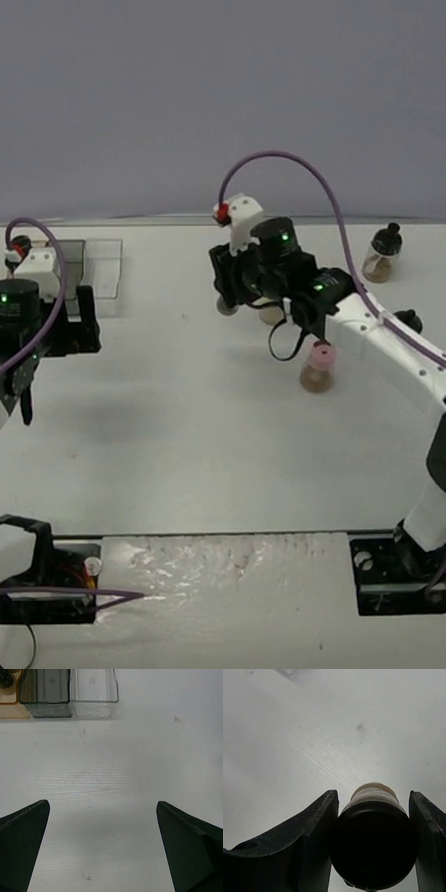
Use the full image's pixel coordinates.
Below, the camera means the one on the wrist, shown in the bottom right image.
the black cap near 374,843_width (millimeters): 37
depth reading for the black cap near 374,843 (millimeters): 114
